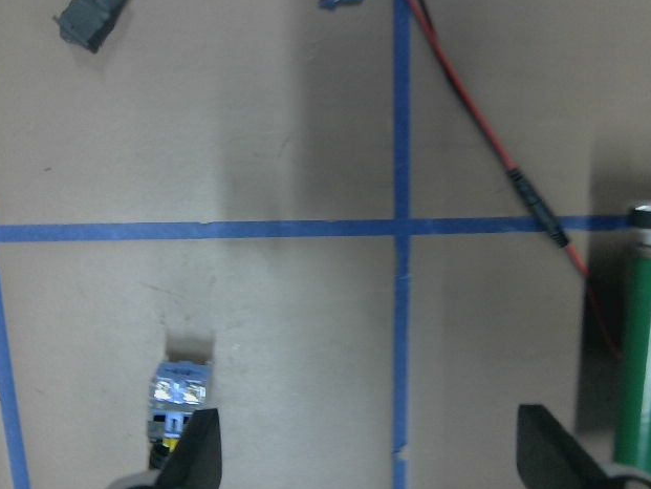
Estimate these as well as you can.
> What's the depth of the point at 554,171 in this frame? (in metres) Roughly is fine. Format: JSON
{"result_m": 0.30}
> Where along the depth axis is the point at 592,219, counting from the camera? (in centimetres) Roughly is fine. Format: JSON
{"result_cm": 31}
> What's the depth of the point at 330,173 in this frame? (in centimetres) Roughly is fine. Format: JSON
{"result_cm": 29}
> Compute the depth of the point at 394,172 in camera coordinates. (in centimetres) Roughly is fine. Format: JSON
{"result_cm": 29}
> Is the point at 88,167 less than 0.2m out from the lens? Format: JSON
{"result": false}
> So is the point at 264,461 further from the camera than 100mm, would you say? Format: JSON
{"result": true}
